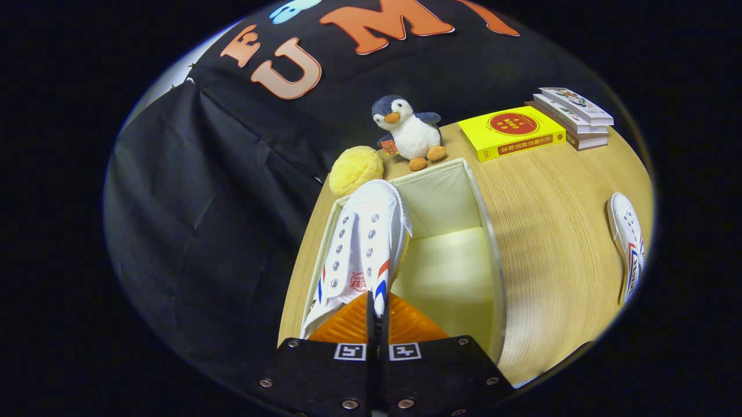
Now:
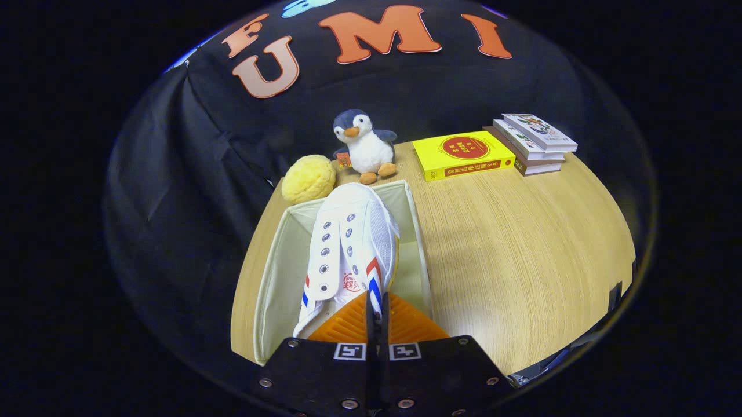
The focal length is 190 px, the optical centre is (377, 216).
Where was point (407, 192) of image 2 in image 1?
[468, 171]
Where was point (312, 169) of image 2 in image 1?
[358, 161]
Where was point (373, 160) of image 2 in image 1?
[420, 144]
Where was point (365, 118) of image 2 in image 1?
[403, 102]
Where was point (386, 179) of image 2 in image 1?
[436, 163]
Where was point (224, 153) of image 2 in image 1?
[266, 157]
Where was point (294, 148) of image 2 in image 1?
[337, 142]
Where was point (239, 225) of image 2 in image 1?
[291, 224]
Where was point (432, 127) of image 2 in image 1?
[475, 105]
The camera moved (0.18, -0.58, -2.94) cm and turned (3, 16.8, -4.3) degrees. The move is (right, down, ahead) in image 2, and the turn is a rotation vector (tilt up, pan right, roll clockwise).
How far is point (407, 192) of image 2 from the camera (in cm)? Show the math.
Same point in image 1: (468, 171)
Lens distortion: too large to triangulate
Depth by eye ≈ 21.9 cm
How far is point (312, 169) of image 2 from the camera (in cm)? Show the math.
Same point in image 1: (358, 161)
Lens distortion: too large to triangulate
Depth by eye ≈ 45.9 cm
